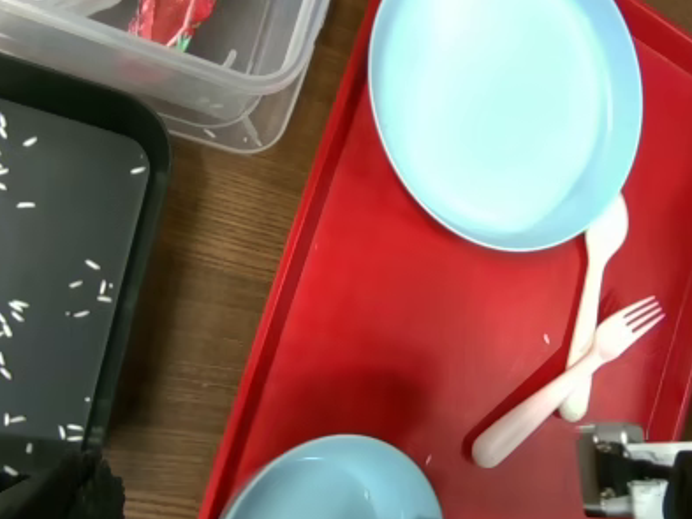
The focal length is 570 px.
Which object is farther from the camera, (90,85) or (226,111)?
(226,111)

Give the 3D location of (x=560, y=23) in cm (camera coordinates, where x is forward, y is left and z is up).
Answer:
(35.2, -13.5, 14.8)

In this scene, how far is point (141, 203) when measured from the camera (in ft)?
0.93

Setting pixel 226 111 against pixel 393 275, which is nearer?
pixel 226 111

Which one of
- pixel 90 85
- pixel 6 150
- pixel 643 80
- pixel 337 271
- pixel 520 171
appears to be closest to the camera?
pixel 90 85

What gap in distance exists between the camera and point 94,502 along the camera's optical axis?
0.296 ft

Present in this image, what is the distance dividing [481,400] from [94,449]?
20.9 centimetres

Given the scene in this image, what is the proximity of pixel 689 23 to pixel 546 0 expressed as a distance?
5.02 inches

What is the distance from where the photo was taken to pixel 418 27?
323mm

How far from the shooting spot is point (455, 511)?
0.33 metres

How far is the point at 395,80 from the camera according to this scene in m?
0.32

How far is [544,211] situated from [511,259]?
1.46 inches

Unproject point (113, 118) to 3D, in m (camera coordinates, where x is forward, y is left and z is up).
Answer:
(0.265, 0.102, 0.062)

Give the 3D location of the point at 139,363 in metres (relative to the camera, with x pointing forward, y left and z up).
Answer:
(0.285, 0.099, -0.051)

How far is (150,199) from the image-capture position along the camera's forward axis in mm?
280

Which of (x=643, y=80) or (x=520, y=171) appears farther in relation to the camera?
(x=643, y=80)

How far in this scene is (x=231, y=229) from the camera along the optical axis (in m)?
0.30

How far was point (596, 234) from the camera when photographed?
35.5 centimetres

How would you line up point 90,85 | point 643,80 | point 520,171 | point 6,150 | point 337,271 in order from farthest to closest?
1. point 643,80
2. point 520,171
3. point 337,271
4. point 6,150
5. point 90,85

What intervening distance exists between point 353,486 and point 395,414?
0.154 feet

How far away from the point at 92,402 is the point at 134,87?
0.14 metres

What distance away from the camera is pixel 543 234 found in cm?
33.7

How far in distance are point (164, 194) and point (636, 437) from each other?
23.1cm
